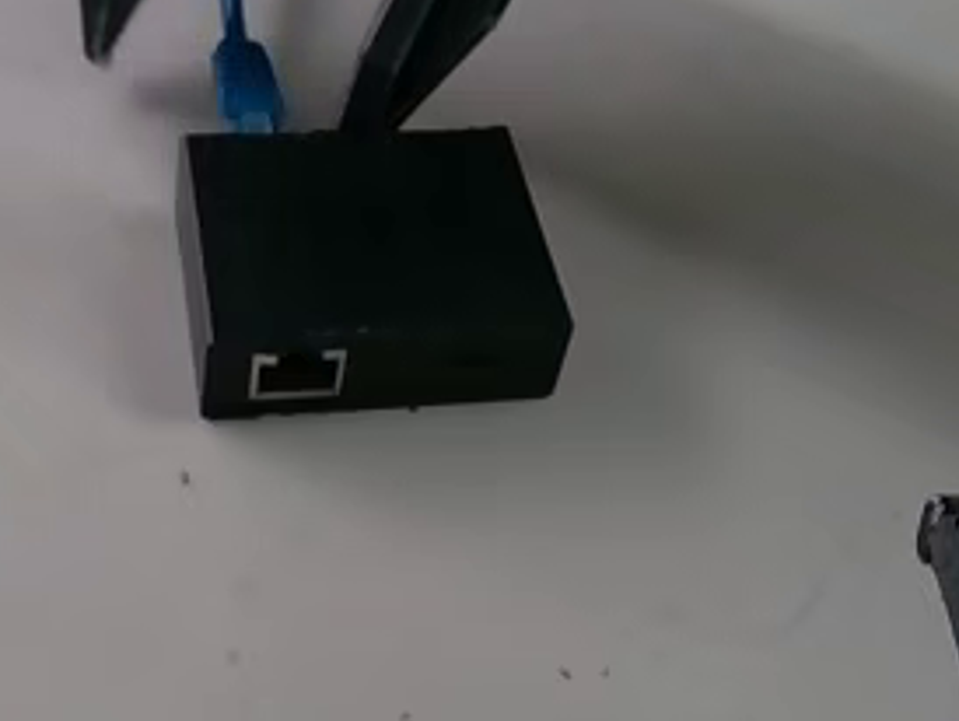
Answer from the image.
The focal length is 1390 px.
Input: Not the length, the width: how wide is the small black box at x=365, y=274?
Output: 53 mm
Input: distance the port at x=278, y=372 and the small black box at x=365, y=274
Output: 20 mm
